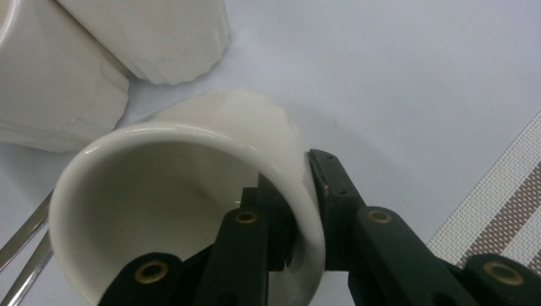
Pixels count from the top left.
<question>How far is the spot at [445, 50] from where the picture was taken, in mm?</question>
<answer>150</answer>
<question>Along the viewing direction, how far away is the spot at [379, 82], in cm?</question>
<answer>14.7</answer>
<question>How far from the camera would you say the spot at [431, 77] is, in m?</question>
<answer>0.147</answer>
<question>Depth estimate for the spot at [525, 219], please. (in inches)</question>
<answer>5.1</answer>
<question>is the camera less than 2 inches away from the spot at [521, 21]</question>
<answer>no</answer>
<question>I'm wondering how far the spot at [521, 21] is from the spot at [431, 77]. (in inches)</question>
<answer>2.4</answer>
